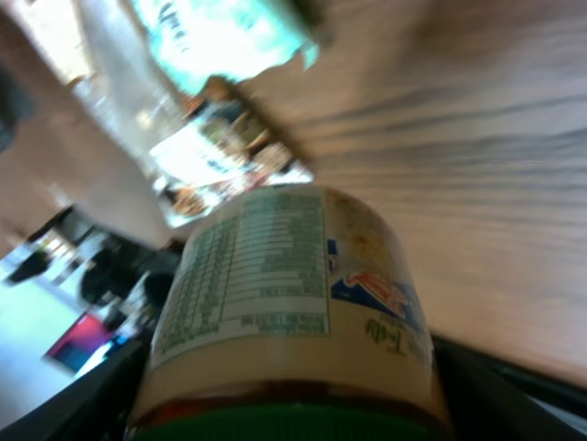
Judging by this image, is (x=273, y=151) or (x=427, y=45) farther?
(x=273, y=151)

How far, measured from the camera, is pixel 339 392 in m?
0.06

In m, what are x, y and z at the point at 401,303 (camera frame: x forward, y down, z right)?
(0.082, 0.017, 0.023)

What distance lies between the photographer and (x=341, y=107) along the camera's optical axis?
0.570 feet

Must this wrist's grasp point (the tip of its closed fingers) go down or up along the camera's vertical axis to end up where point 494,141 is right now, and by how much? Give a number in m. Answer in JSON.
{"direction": "up", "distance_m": 0.063}

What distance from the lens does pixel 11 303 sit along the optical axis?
10.342 feet

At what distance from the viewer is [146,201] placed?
0.47m

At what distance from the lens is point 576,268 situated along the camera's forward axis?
162 mm

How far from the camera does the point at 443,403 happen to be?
7.4 centimetres

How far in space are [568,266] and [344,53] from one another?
0.13 m

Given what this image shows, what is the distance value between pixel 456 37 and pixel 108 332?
340.3cm

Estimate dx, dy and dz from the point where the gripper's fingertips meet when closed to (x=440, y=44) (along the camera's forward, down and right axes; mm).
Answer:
(32, -92, 45)

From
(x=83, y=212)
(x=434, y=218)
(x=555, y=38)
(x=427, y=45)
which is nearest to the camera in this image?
(x=555, y=38)

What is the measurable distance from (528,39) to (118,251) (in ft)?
12.68

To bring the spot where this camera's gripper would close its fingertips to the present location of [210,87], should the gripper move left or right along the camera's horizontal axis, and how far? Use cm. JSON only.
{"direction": "left", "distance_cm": 4.4}

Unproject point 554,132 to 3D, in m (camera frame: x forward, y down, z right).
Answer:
(0.126, -0.029, 0.085)

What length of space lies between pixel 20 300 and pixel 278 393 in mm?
3852

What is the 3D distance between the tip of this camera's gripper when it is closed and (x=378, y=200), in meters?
0.13

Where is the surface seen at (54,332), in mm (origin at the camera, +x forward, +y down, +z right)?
(3352, 937, -1999)

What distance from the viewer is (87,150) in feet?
1.50

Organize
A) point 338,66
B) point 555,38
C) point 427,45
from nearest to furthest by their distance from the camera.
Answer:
1. point 555,38
2. point 427,45
3. point 338,66

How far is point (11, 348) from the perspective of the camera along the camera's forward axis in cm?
316.9

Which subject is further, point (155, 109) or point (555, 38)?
point (155, 109)

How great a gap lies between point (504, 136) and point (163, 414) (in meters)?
0.14

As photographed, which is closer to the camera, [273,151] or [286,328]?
[286,328]

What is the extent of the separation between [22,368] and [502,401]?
4023 mm

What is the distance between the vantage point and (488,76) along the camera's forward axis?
0.12m
